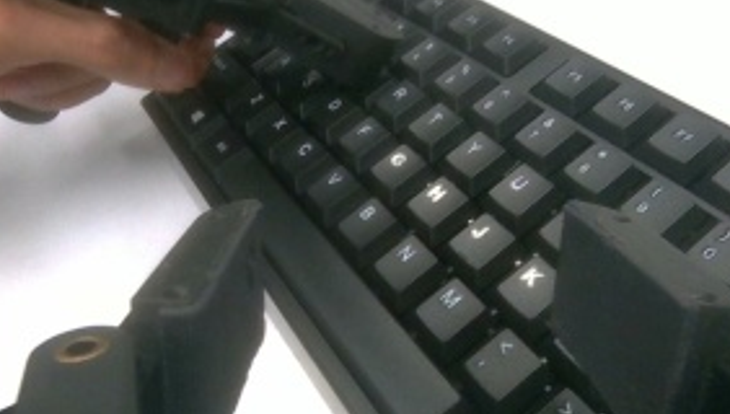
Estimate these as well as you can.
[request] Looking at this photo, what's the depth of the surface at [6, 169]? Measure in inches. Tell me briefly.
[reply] 10.4 in or so.
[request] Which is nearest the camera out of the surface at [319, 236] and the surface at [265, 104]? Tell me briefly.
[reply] Going with the surface at [319, 236].
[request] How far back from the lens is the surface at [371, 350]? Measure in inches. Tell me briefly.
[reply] Approximately 5.7 in.
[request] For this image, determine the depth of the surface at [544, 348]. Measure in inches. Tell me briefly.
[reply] Maybe 5.3 in.
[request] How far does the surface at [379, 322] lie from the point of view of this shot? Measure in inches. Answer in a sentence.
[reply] The surface at [379, 322] sits about 5.9 in away.
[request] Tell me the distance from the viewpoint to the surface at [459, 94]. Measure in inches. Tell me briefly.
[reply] Looks like 7.3 in.
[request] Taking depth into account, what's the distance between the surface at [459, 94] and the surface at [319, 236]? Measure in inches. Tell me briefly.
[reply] Around 2.6 in, point to point.
